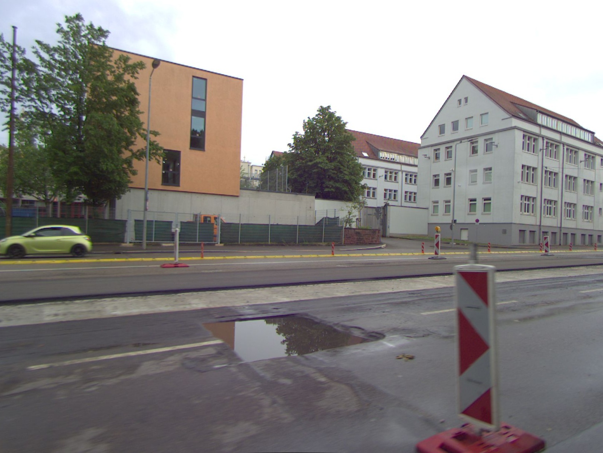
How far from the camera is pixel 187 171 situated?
31.1 meters

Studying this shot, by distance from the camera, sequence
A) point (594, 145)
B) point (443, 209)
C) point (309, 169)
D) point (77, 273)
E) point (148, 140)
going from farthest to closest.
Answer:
1. point (594, 145)
2. point (443, 209)
3. point (309, 169)
4. point (148, 140)
5. point (77, 273)

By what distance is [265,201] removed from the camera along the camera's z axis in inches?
1367

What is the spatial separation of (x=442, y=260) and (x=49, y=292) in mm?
13950

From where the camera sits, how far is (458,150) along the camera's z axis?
52.2 metres

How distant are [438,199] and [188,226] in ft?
132

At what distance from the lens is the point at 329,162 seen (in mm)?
48994

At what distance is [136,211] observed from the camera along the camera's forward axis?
29.2 metres

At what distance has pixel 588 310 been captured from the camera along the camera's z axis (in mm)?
7271

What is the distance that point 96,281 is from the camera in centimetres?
861

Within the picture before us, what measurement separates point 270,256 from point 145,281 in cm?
879

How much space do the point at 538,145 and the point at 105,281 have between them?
55.7m

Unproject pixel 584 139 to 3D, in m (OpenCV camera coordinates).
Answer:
(43.45, -12.84, 57.92)

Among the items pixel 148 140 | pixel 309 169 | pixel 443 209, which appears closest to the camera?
pixel 148 140

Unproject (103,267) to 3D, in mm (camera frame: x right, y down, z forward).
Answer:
(-6204, 1233, 11495)

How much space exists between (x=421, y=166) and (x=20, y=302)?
56.9 metres

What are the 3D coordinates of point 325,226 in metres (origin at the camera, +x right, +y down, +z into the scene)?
(2.05, -0.02, 31.94)

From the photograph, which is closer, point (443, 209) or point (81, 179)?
point (81, 179)

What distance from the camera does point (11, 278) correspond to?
28.5ft

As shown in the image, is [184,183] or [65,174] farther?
[184,183]

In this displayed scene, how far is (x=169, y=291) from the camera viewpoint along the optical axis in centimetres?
817

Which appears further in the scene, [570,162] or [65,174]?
[570,162]

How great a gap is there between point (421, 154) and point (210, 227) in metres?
41.0
